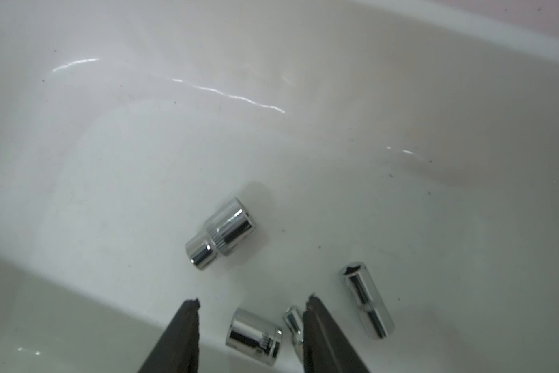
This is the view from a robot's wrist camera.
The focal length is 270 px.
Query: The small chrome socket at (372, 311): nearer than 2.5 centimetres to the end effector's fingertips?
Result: no
